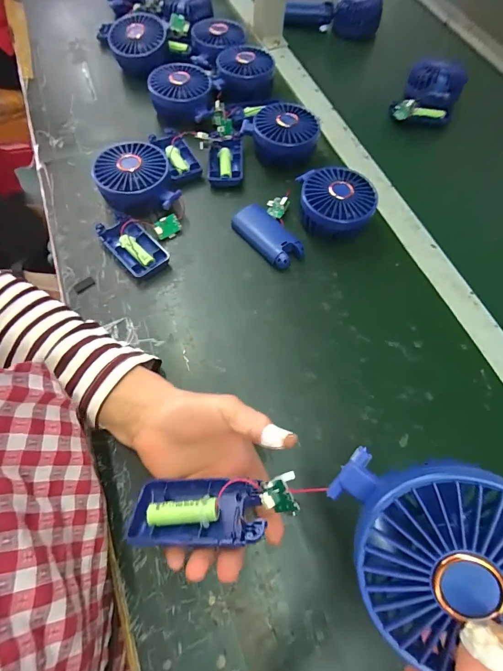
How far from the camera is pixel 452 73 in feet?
1.699

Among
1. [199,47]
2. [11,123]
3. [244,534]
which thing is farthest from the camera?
[11,123]

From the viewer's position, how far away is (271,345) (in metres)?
0.361

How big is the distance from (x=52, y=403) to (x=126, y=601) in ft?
0.558

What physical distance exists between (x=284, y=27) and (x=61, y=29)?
0.394 meters

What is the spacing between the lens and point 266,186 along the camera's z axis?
446 millimetres

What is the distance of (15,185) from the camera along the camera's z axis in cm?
130.5

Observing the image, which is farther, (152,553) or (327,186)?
(327,186)

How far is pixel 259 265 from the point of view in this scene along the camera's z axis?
403mm

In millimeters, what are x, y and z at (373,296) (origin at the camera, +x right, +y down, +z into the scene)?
(138, -44, 386)

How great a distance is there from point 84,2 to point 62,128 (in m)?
0.328

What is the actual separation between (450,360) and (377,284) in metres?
0.112

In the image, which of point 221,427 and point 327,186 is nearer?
point 221,427

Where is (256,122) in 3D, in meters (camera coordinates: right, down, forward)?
(0.007, -0.292, 0.467)

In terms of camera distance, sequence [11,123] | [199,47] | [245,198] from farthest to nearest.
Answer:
[11,123] > [199,47] > [245,198]

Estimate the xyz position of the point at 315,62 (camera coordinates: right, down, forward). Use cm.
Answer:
(12.6, -53.8, 67.0)

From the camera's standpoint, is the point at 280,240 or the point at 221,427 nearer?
the point at 221,427

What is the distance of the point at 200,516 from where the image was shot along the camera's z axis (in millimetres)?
232

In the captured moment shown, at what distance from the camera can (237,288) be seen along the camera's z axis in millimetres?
391

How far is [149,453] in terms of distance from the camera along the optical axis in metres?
0.258

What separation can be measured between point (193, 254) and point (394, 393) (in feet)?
0.892

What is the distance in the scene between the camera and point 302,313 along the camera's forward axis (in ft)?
1.224

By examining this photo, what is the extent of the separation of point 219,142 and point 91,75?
0.922ft
